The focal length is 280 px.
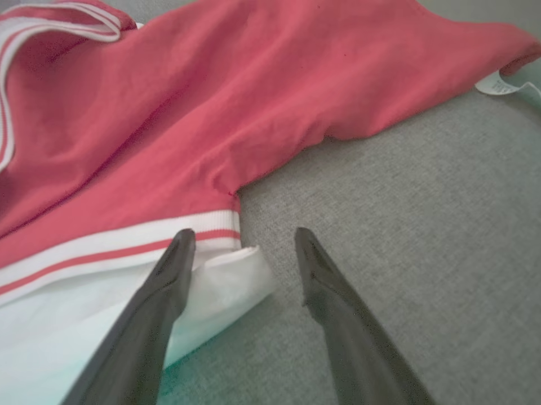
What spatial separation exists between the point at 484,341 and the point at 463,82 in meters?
0.15

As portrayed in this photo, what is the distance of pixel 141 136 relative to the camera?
0.14 m

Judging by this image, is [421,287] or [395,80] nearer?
[421,287]

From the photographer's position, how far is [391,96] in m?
0.17

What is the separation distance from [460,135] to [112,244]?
0.19m

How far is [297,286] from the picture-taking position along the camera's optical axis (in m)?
0.11

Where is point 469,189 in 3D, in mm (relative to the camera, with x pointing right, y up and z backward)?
(97, 6, -143)

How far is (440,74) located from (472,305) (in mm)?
139

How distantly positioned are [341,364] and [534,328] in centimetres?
9.5

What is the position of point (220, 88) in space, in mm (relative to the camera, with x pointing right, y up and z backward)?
(-30, 68, -164)

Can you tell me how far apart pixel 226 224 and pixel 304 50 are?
0.13m

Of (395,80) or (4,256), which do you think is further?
(395,80)

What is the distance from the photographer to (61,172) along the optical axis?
4.66 inches

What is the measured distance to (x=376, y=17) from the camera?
22.0 cm

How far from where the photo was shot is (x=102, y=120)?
0.13m

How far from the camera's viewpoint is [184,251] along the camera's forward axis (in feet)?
0.29

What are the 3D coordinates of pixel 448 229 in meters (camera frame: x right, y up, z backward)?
(0.080, -0.012, -0.130)

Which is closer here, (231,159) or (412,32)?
(231,159)

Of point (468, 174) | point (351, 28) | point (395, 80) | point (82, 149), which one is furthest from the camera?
point (351, 28)

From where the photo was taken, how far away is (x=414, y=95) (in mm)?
171

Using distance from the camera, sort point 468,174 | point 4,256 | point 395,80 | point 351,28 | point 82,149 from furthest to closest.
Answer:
point 351,28 → point 395,80 → point 468,174 → point 82,149 → point 4,256

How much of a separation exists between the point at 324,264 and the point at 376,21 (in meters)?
0.21

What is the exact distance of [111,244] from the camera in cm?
10.7
